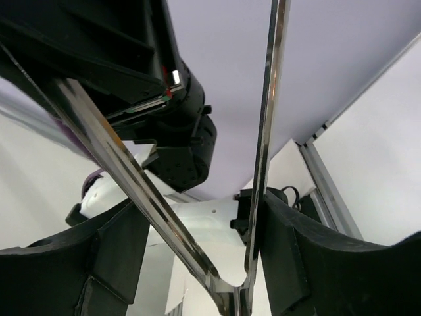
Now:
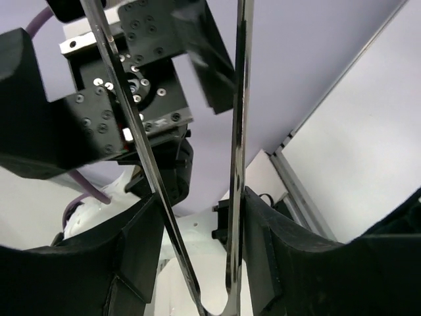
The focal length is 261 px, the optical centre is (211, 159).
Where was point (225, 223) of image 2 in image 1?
[245, 213]
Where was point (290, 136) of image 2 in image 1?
[324, 127]
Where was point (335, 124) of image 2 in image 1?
[377, 118]
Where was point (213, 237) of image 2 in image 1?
[231, 226]
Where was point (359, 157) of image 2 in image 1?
[402, 156]
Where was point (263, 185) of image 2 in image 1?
[289, 177]
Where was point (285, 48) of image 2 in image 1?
[329, 29]
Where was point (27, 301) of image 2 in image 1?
on the gripper
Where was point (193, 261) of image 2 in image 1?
[209, 245]
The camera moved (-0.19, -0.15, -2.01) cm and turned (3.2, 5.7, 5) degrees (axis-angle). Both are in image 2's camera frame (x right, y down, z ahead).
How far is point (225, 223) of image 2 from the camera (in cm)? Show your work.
In image 1: (245, 213)
Lens distortion: small
With the camera's turn undone = (245, 213) rotated by (-3.2, -5.7, -5) degrees = (224, 226)
Shift in y = 226 - 223 = 3 px, too small to triangulate
Estimated depth ≈ 38.2 cm
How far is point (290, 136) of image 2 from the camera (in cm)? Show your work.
In image 1: (324, 127)
Lens distortion: small
With the camera's turn undone = (324, 127) rotated by (-3.2, -5.7, -5) degrees = (291, 134)
Shift in y = 134 - 136 = -2 px, too small to triangulate
Estimated depth ≈ 61.9 cm
